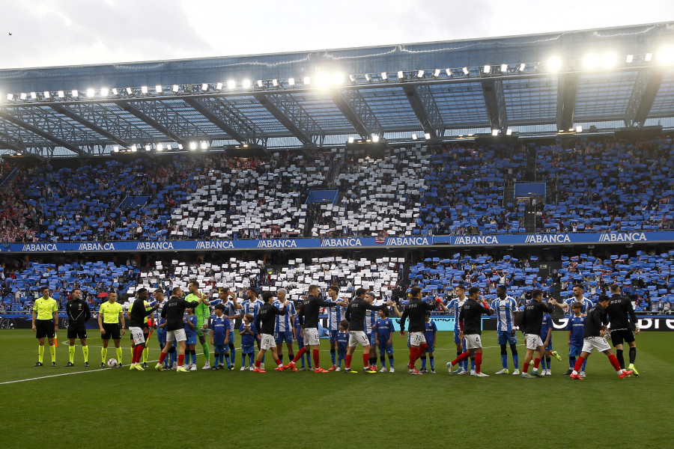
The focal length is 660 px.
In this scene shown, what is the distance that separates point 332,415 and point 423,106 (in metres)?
31.8

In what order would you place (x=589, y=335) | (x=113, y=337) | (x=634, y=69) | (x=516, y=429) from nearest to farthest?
(x=516, y=429), (x=589, y=335), (x=113, y=337), (x=634, y=69)

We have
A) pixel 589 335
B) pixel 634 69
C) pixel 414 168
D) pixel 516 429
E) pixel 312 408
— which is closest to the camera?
pixel 516 429

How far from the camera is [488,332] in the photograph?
3278 centimetres

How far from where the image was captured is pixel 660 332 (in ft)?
105

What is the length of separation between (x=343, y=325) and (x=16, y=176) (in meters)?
45.4

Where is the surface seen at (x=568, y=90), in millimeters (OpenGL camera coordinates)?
(12437, 7237, -35625)

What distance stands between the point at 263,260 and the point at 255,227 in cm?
240

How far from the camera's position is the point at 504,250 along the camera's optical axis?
42.4 meters

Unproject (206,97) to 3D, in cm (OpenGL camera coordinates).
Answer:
(-728, 707, -3684)

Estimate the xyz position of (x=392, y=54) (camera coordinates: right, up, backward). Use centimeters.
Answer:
(272, 842, -3272)

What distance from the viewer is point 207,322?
21.3m

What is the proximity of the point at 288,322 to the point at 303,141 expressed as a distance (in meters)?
32.4

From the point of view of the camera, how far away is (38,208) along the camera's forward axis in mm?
50125

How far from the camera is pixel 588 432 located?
8805 millimetres

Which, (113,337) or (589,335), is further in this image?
(113,337)

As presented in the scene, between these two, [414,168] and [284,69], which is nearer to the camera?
[284,69]

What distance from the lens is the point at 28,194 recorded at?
51.4 metres

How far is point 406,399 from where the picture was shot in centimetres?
1183

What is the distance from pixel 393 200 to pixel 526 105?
10530 mm

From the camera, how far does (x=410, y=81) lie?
3425 cm

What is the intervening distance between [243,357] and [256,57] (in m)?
20.7

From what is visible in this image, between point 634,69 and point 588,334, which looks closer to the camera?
point 588,334
